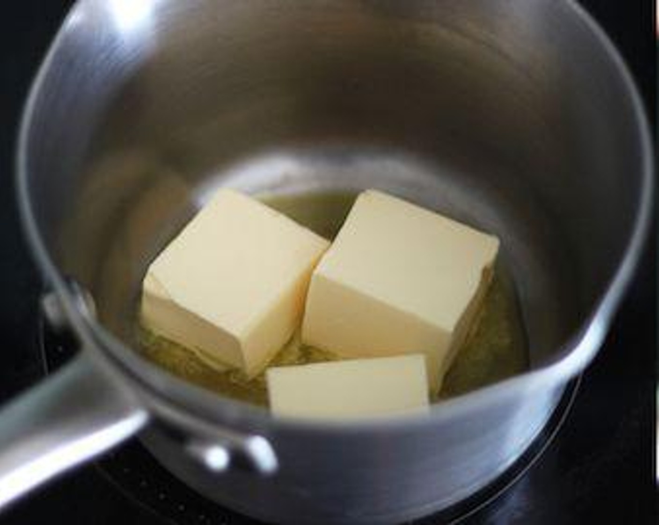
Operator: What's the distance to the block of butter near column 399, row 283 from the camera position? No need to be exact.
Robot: Approximately 46 centimetres.
